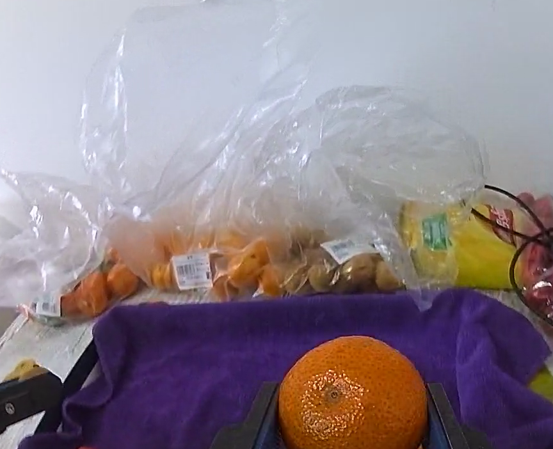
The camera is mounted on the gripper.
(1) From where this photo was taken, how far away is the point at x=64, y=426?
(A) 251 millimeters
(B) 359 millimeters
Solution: A
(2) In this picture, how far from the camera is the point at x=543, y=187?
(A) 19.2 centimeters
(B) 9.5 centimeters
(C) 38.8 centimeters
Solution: C
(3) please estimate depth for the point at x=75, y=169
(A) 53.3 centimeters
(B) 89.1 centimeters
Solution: A
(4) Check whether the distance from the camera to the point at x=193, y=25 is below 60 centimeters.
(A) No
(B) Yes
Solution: B
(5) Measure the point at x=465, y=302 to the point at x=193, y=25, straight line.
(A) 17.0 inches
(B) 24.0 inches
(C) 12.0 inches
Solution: C
